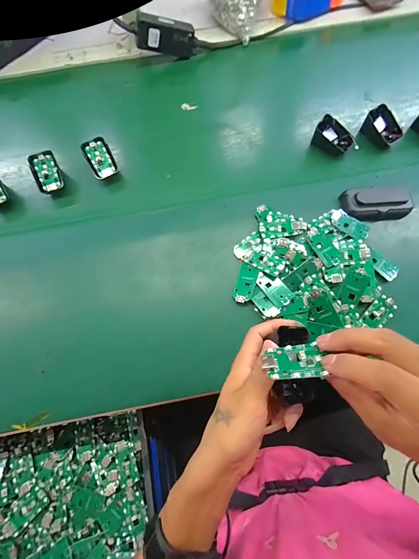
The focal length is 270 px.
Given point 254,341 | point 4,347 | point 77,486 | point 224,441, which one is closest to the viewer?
point 224,441

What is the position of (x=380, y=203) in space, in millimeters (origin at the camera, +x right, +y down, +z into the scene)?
(273, -122, 435)

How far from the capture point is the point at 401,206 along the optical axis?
0.435 meters

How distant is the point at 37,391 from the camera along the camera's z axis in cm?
37.8

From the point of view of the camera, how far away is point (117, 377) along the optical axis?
1.462ft

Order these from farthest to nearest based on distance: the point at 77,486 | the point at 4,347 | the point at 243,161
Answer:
the point at 243,161
the point at 77,486
the point at 4,347

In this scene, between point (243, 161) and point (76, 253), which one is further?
point (243, 161)

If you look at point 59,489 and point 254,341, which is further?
point 59,489

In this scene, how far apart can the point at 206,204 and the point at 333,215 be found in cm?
22.8

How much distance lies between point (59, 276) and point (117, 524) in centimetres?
39.2

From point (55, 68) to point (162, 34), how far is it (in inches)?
10.05

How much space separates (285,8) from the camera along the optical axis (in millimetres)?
608

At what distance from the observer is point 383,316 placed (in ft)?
1.296

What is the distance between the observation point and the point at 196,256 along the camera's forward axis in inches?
16.89

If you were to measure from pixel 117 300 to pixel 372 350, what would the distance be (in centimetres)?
41.2

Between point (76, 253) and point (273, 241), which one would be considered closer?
point (273, 241)

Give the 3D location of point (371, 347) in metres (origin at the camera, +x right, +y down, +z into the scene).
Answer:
(0.115, 0.048, 0.193)

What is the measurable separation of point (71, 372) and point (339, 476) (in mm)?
431

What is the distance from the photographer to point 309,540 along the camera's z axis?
27.1 cm

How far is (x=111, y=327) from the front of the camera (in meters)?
0.473

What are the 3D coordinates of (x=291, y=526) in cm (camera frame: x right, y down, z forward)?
(8.9, 26.8, 29.5)

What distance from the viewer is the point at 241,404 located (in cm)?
22.9

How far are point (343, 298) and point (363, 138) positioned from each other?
0.327m
